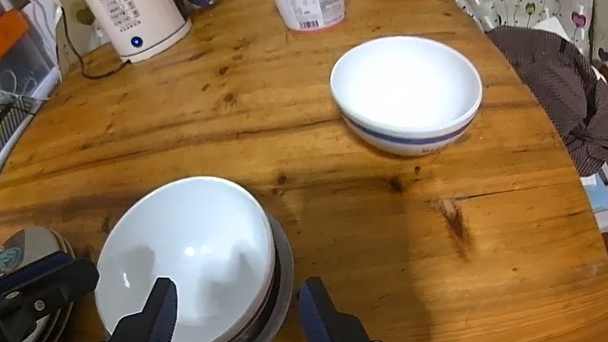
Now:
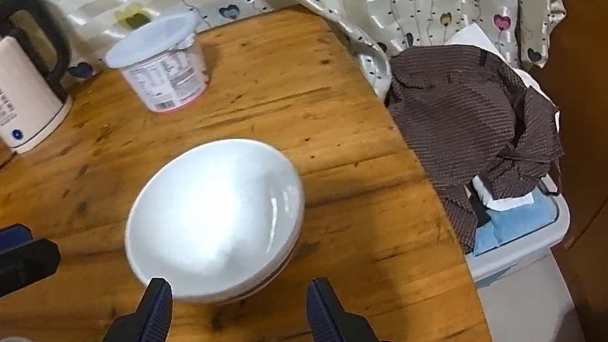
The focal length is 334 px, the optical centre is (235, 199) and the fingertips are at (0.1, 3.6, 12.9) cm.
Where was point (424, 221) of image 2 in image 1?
[543, 132]
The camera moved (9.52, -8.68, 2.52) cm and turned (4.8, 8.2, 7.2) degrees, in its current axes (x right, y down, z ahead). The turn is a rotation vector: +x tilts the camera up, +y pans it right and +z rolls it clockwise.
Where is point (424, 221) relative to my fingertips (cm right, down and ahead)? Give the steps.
Same point in image 1: (543, 132)
Lens distortion: too large to triangulate
Estimated depth ≈ 20.8 cm
Right of the camera ≈ 13.4 cm
Down from the camera ≈ 1.6 cm
From the fingertips = (right, down, depth) − fingertips = (13.4, 1.6, 20.8) − (0.1, 3.6, 12.9) = (13.3, -2.0, 7.9) cm
If I closed now, would that point be between the fingertips? no
